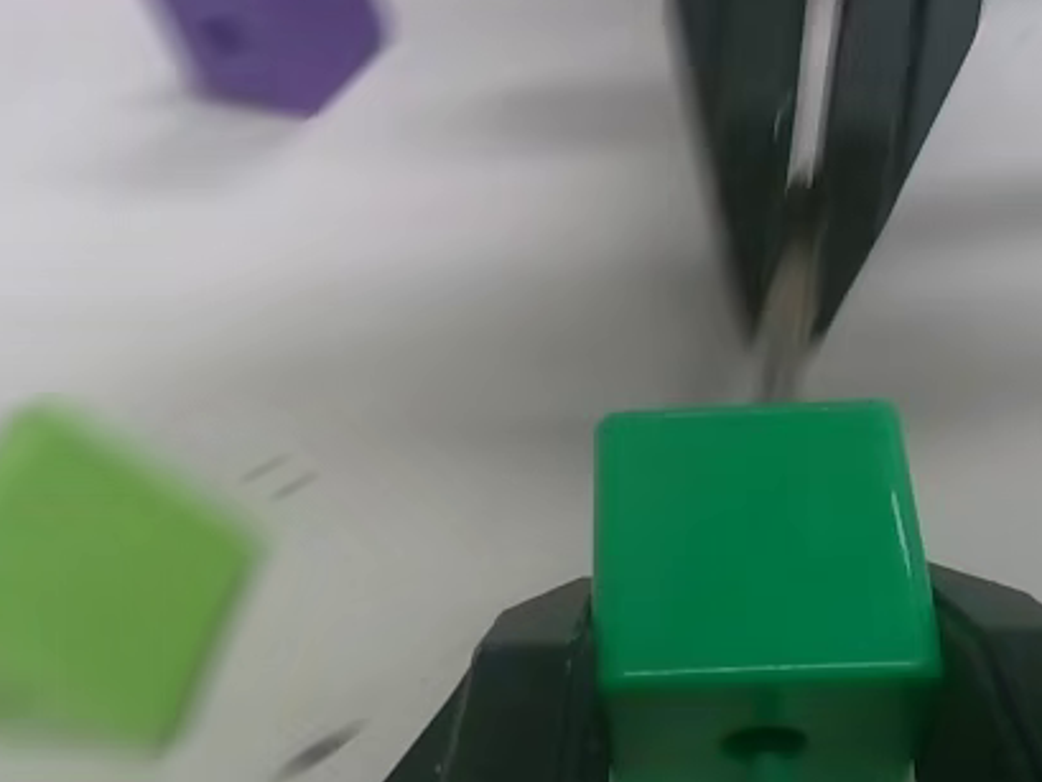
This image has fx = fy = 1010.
From the image, the width of the lime green block at (x=763, y=584) is estimated at 1 inch.
The lime green block at (x=763, y=584) appears at a camera distance of 3 inches.
